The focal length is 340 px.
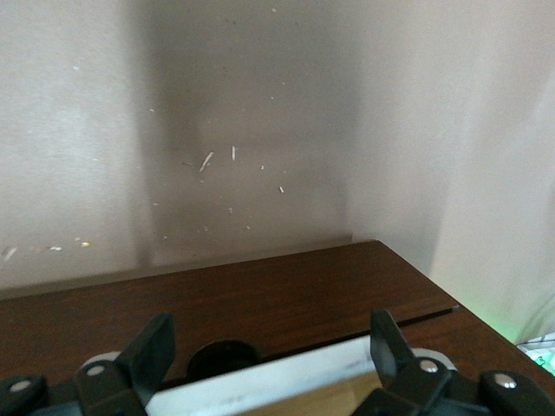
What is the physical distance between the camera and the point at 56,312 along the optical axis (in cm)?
21.2

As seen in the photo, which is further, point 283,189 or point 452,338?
point 283,189

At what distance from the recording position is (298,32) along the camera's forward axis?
23.6 cm

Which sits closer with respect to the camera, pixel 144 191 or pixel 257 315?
pixel 257 315

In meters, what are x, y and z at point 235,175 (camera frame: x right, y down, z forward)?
(-0.034, -0.028, 0.259)

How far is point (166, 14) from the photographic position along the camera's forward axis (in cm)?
20.6

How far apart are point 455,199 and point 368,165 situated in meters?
0.12

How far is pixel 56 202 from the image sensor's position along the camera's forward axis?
223 millimetres

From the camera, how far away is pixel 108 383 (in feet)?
0.34

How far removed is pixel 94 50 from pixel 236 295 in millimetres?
180

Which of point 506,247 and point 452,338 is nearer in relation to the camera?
point 452,338

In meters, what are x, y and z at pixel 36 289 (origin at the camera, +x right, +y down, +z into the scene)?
(-0.175, 0.056, 0.240)

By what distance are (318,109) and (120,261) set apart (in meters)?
0.19

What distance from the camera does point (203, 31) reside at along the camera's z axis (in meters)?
0.22

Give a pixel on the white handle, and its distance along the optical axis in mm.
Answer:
[286, 381], 135 mm

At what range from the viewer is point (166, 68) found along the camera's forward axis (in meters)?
0.22

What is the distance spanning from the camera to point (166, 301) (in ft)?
0.74

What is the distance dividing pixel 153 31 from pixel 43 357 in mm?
198
